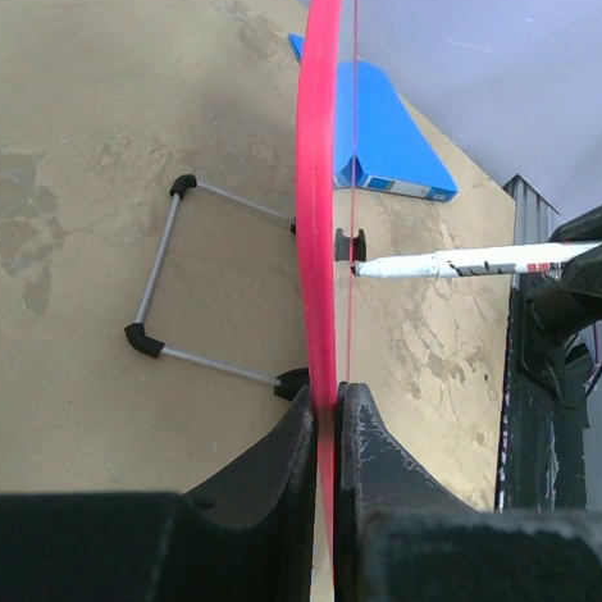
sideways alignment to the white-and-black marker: Right: 6 centimetres.
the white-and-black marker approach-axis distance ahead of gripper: 7 centimetres.
